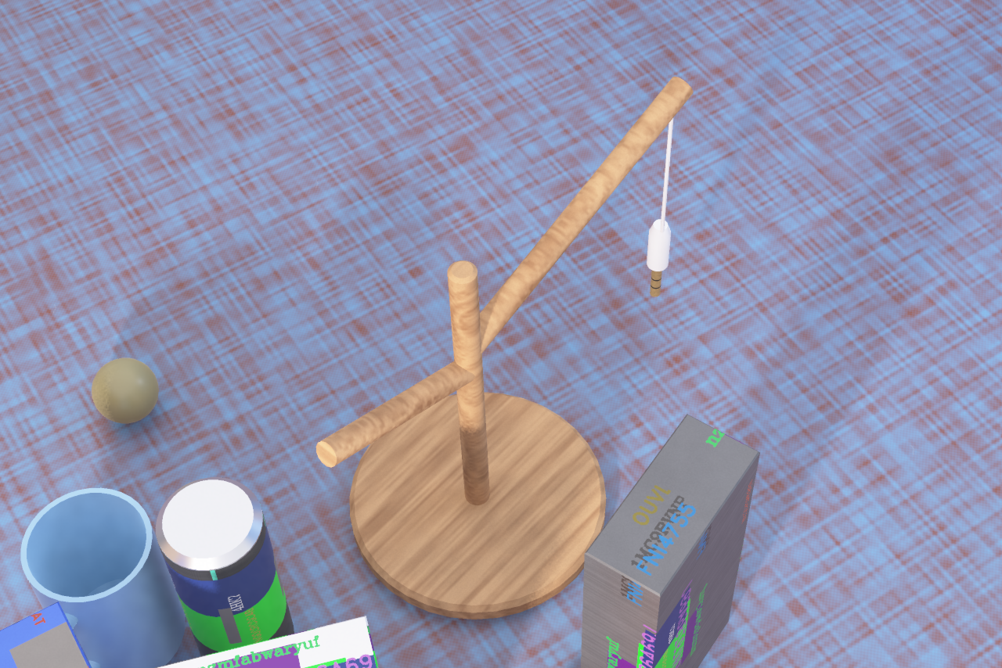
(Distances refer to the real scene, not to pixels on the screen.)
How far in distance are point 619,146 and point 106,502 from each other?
1.083 feet

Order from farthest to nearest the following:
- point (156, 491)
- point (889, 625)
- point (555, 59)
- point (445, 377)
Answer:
point (555, 59) → point (156, 491) → point (889, 625) → point (445, 377)

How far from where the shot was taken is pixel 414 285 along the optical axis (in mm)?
1071

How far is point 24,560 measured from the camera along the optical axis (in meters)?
0.845

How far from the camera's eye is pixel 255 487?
0.981 metres

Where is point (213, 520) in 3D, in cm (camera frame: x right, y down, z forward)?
(-14.2, 9.2, 81.3)

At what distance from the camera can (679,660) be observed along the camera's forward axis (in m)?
0.847

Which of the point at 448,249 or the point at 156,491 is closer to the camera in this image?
the point at 156,491

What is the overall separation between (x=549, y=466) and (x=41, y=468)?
0.306 m

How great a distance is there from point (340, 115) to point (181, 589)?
1.446ft

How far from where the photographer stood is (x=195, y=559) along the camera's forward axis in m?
0.801

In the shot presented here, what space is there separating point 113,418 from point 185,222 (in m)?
0.173

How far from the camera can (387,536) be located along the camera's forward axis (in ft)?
3.095

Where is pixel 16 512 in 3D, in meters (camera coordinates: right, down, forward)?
(-0.286, 0.106, 0.975)

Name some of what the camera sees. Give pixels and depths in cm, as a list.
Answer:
- ball (124,390): 98.2 cm
- box (670,555): 74.9 cm

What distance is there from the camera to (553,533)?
94.2 centimetres

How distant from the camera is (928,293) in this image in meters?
1.057

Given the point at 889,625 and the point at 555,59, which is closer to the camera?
the point at 889,625
